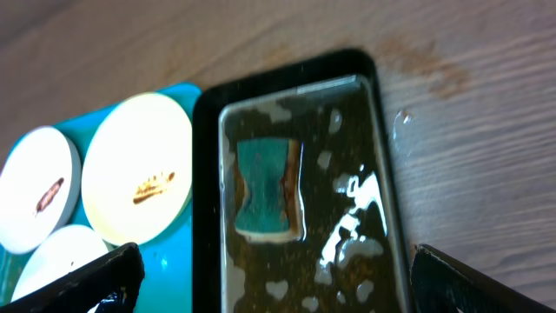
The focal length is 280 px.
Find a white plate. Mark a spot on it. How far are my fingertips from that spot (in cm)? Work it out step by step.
Where the fingertips would meet: pixel (274, 258), depth ≈ 9.5 cm
White plate: pixel (43, 161), depth ≈ 44.4 cm
Ahead = object depth - fingertip depth = 44.4 - 9.5 = 34.9 cm
Right of the fingertips ≈ -36.8 cm
Down from the fingertips ≈ -2.5 cm
Distance = √(ahead² + right² + down²) = √(34.9² + (-36.8)² + (-2.5)²) = 50.8 cm
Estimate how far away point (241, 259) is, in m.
0.282
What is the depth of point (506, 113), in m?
0.224
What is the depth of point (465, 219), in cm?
22.0
